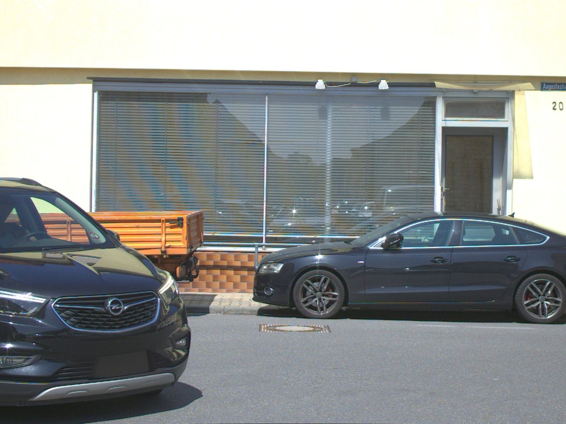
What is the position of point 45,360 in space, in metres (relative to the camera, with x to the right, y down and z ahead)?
(-1.52, 0.94, 7.73)

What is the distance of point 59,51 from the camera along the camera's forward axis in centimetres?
1807

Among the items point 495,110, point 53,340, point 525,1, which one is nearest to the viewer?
point 53,340

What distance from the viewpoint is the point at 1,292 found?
310 inches

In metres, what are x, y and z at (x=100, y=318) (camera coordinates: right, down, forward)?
(-1.21, 0.70, 8.02)

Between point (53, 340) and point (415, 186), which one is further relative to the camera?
point (415, 186)

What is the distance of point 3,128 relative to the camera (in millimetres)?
18315

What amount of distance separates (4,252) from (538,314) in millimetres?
7919

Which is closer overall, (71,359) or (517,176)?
(71,359)

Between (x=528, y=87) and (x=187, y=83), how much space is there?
5.06m

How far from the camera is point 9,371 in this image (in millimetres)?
7777

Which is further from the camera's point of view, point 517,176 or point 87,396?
point 517,176

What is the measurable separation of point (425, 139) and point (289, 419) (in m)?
14.4

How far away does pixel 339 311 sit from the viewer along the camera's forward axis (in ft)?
49.9

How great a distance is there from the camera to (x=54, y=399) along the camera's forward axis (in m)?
7.68

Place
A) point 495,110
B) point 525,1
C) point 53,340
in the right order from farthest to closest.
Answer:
point 495,110 → point 525,1 → point 53,340

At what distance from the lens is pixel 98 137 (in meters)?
18.2

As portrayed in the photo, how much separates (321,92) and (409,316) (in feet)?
12.3

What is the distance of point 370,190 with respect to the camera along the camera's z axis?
22141mm

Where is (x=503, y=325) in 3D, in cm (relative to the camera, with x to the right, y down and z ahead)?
(270, 139, 1481)

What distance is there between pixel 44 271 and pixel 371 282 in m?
7.59

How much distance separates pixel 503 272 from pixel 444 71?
395 cm

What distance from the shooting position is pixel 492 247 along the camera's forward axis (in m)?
15.4
